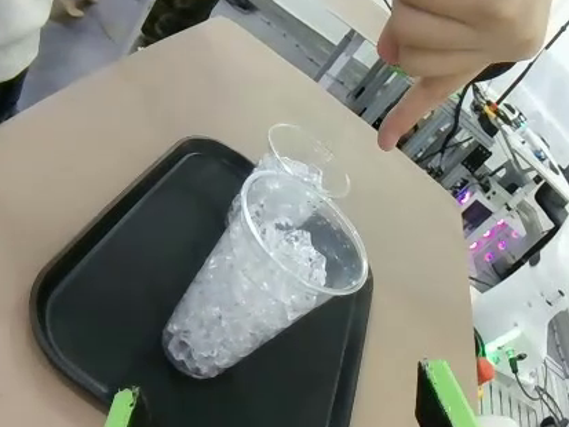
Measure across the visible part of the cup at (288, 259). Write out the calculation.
Actual size ≈ 13.5 cm
Edges: (231, 365), (324, 196)
Size in the image = √((324 - 231)² + (365 - 196)²) = 193 px
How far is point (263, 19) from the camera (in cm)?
355.2
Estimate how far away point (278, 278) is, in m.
0.269
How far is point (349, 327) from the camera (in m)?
0.498
